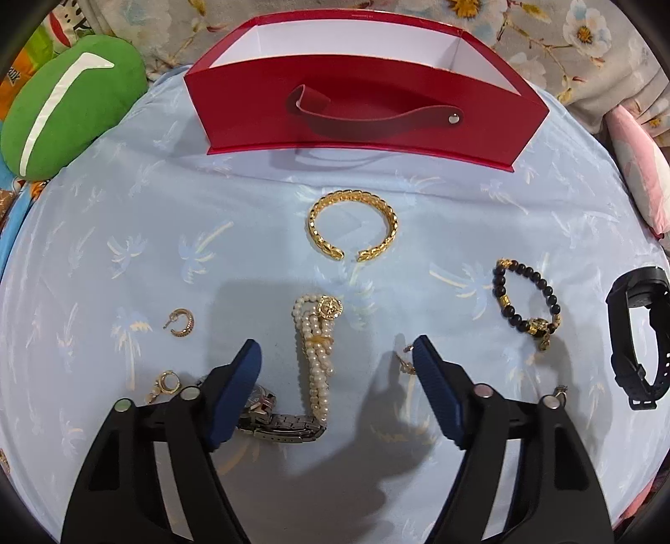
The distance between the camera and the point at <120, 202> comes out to 0.184 m.
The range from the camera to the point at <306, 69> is 0.144 m.
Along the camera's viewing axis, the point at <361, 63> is 0.140 m out.
